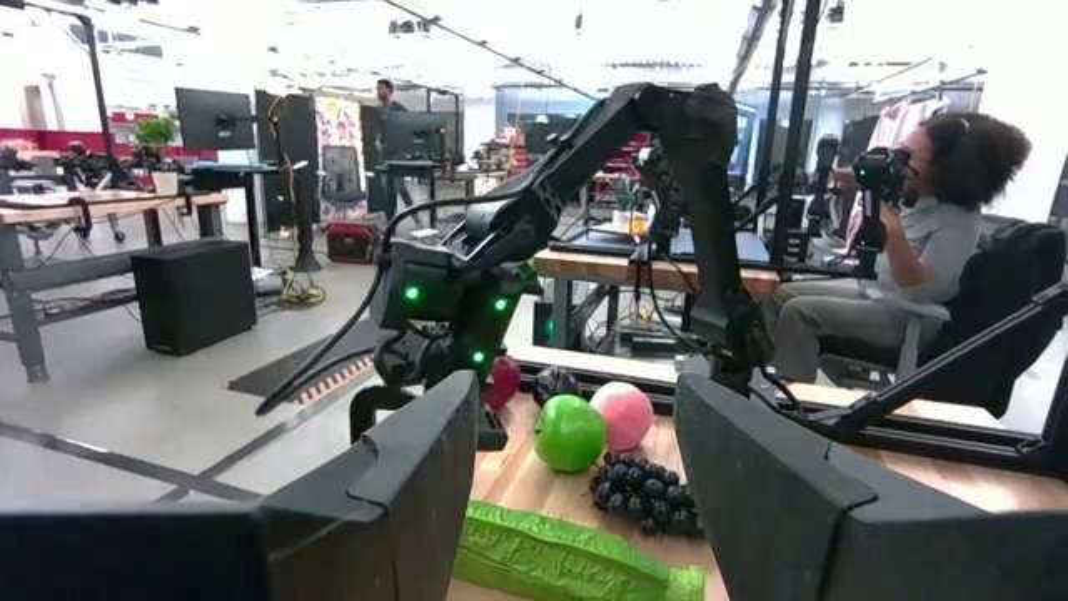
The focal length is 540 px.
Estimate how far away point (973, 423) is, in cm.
68.5
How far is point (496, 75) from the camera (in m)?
5.46
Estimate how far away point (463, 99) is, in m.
5.55
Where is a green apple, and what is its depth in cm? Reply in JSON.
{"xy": [569, 428], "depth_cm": 57.0}
